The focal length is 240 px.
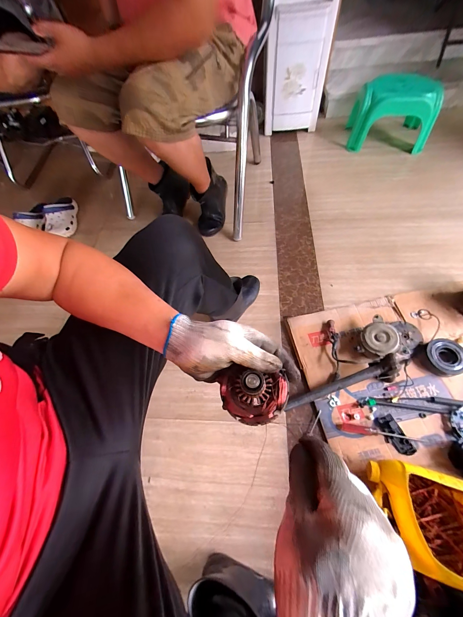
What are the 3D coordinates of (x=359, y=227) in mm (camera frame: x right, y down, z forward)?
(557, -353, 1070)

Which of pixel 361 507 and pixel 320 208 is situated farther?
pixel 320 208

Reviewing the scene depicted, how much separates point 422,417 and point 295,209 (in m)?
0.915

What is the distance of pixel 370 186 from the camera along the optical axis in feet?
4.006

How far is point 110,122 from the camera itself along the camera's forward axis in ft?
2.243

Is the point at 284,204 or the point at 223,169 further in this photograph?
the point at 223,169

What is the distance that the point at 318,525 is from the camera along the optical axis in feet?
0.536

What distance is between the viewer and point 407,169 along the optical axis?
127.6 centimetres

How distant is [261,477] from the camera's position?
626 mm

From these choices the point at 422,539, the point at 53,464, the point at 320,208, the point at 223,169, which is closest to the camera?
the point at 53,464

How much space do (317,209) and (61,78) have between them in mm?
982

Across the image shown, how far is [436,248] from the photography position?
3.265 feet

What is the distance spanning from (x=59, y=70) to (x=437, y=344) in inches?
47.30

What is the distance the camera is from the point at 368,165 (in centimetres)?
133.2

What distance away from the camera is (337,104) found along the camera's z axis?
161.0 centimetres

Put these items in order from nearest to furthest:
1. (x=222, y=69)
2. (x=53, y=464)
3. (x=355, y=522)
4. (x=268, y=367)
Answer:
(x=355, y=522) → (x=268, y=367) → (x=53, y=464) → (x=222, y=69)

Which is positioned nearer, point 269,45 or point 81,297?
point 81,297

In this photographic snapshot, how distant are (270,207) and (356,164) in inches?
24.31

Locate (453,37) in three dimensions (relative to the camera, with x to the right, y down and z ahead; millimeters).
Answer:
(1462, -1785, 1609)

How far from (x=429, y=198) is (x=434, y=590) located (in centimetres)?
137.8

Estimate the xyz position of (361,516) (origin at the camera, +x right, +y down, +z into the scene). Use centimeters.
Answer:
(8.3, 13.3, 15.6)

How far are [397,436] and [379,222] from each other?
86.5 cm

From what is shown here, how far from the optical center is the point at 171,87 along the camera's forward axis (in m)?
0.550
